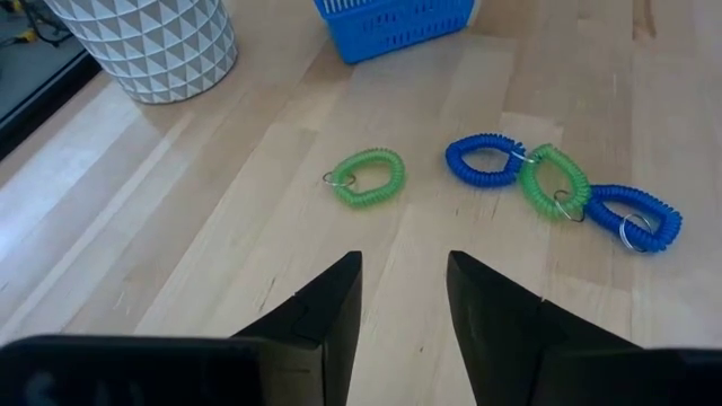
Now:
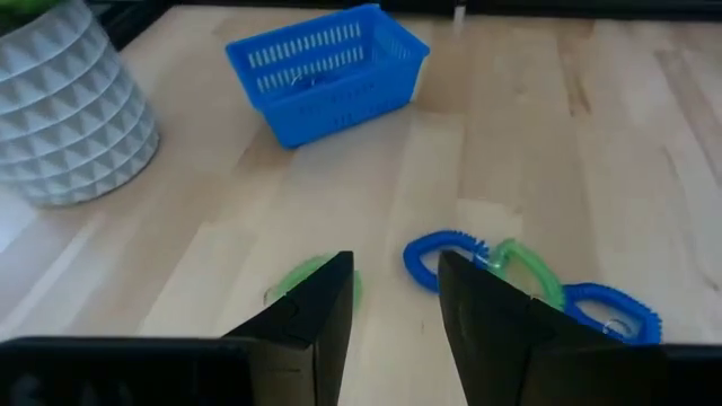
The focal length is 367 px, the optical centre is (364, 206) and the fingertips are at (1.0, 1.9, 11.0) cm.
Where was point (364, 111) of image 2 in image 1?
[422, 31]
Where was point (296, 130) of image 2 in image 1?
[357, 45]
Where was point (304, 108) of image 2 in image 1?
[366, 23]
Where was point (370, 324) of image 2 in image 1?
[410, 207]
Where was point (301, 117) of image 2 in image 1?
[363, 32]
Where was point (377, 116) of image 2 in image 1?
[434, 38]
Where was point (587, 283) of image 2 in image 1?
[615, 185]
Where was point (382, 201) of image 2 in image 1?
[431, 111]
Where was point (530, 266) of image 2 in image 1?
[563, 168]
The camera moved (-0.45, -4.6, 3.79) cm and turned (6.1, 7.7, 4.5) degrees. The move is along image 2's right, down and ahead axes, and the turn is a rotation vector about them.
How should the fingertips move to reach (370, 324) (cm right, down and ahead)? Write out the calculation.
Match in image 1: (410, 207)
Lens distortion: small
With the camera's turn undone = (410, 207) rotated by (-6.1, -7.7, -4.5) degrees = (362, 244)
Disparity in y = 244 − 324 = -80 px
Pixels from centre = 244 − 206 = 38 px
Depth = (focal length × move down − pixels from centre × move ahead) / disparity = (367 × (-4.6) − 38 × 3.79) / (-80) = (-1688.2 − 144.02) / (-80) = -1832.22 / (-80) = 22.9 cm
Right of the camera = (x − centre x) × depth / focal length = (370 − 364) × 22.9 / 367 = 0.4 cm
Down from the camera = (y − centre y) × depth / focal length = (324 − 206) × 22.9 / 367 = 7.4 cm
Offset = (right, down, depth) − fingertips = (0.4, 7.4, 22.9) − (1.0, 1.9, 11.0) = (-0.6, 5.5, 11.9) cm
Between the fingers? no
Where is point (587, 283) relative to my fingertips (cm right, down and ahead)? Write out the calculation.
Match in image 1: (615, 185)
Lens distortion: small
With the camera's turn undone = (615, 185) rotated by (-6.1, -7.7, -4.5) degrees = (547, 208)
Disparity in y = 208 − 283 = -75 px
Pixels from centre = 208 − 206 = 2 px
Depth = (focal length × move down − pixels from centre × move ahead) / disparity = (367 × (-4.6) − 2 × 3.79) / (-75) = (-1688.2 − 7.58) / (-75) = -1695.78 / (-75) = 22.6 cm
Right of the camera ≈ 13.9 cm
Down from the camera ≈ 4.8 cm
Offset = (right, down, depth) − fingertips = (13.9, 4.8, 22.6) − (1.0, 1.9, 11.0) = (12.9, 2.9, 11.6) cm
Between the fingers? no
